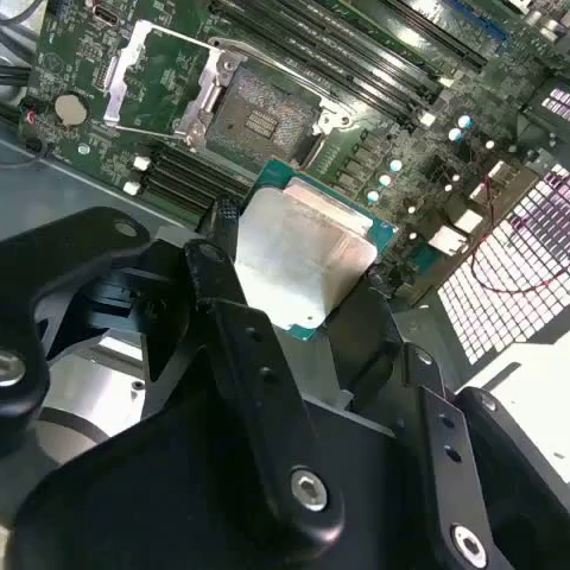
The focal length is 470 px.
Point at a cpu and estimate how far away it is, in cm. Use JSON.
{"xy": [302, 264], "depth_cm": 14.4}
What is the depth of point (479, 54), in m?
0.280
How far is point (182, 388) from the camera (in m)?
0.091
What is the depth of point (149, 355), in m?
0.108
